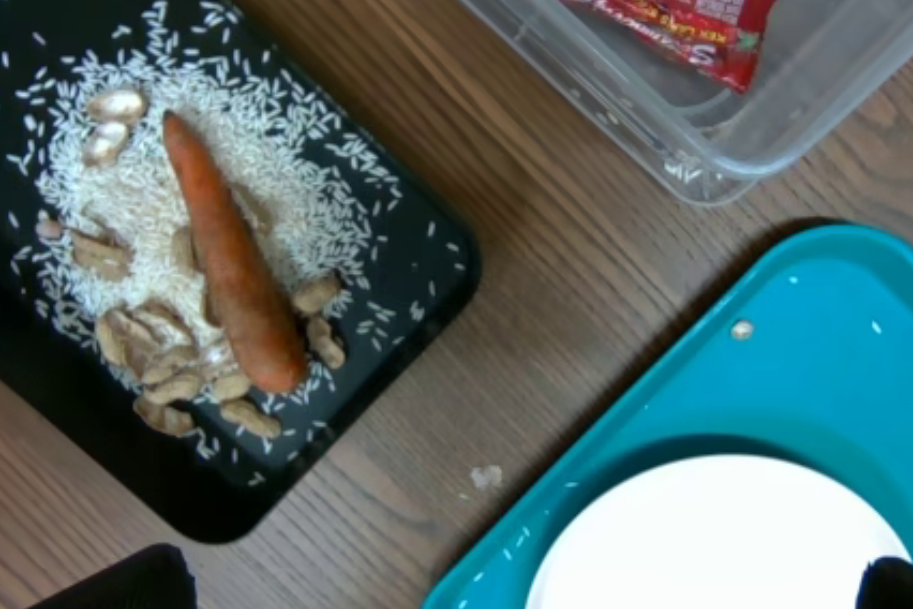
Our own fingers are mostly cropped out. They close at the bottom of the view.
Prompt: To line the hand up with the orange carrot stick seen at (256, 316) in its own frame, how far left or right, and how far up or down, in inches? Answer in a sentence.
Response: The sideways and vertical offset from the gripper's axis to the orange carrot stick seen at (256, 316) is 4.6 in left and 2.0 in down.

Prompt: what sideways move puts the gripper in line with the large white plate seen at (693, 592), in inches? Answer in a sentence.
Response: For the fingers to line up with the large white plate seen at (693, 592), the hand should shift 3.1 in right.

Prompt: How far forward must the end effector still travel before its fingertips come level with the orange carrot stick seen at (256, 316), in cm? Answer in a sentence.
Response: Along the tool axis, the orange carrot stick seen at (256, 316) sits beyond the tool tip by 20.2 cm.

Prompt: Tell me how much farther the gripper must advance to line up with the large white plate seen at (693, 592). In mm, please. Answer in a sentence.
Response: The large white plate seen at (693, 592) lies ahead of the gripper tips, along the gripper axis, by 175 mm.

